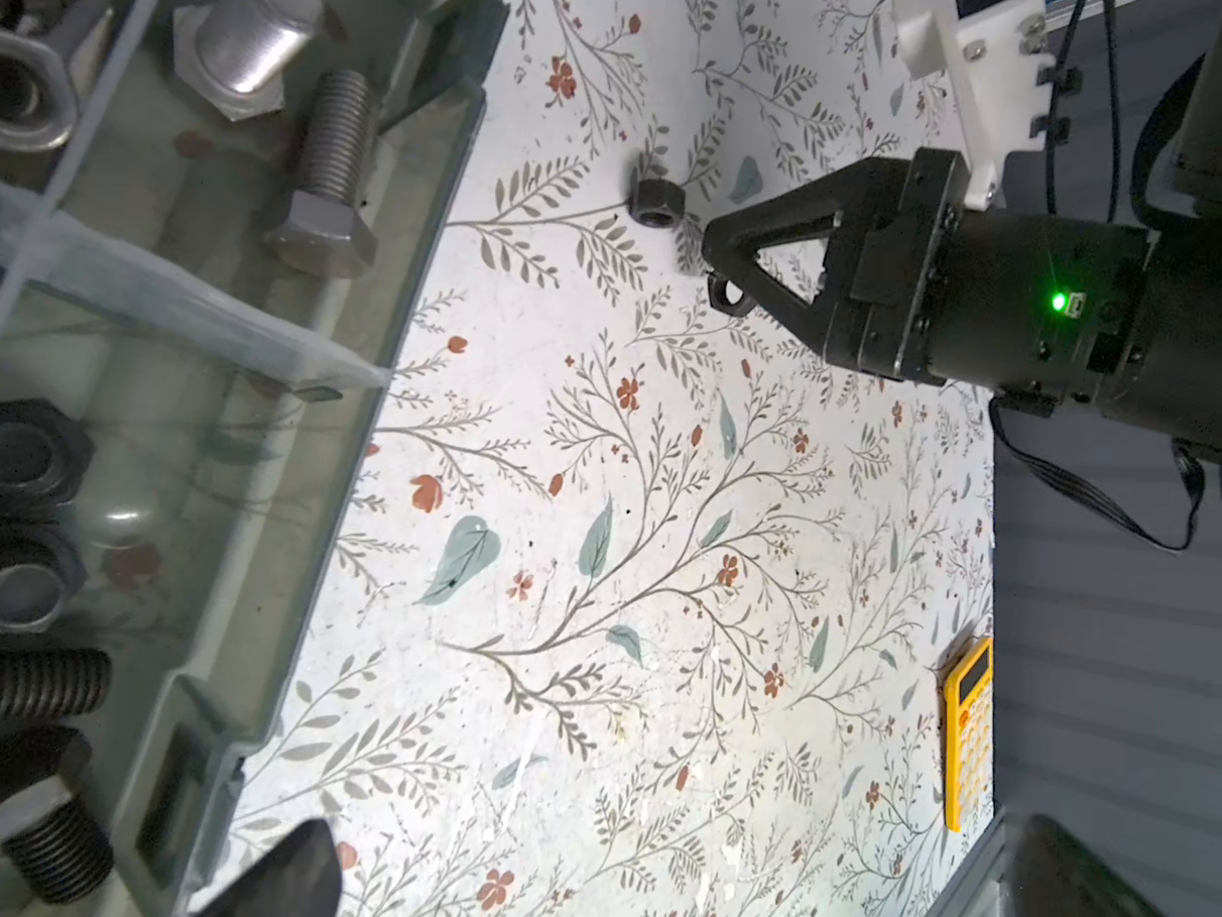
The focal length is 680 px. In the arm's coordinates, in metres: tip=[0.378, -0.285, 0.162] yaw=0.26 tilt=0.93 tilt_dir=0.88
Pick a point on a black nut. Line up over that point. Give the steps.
Black nut: at (18, 454)
Where the gripper would land: (282, 670)
Gap right in the image: about -0.057 m
Gap up in the image: about 0.054 m
Image right, in the arm's axes = (cos(yaw), sin(yaw)) = (cos(0.26), sin(0.26)) = (0.966, 0.257)
Image up, in the arm's axes = (-sin(yaw), cos(yaw)) = (-0.257, 0.966)
Move = gap right * image right + gap up * image up = -0.057 * (0.966, 0.257) + 0.054 * (-0.257, 0.966) = (-0.069, 0.038) m
Goal = tip + move = (0.378, -0.285) + (-0.069, 0.038) = (0.309, -0.247) m
Distance to move = sqrt((-0.069)^2 + 0.038^2) = 0.079 m
Lined up before moving (within 0.02 m)? 0.079 >= 0.02, so no
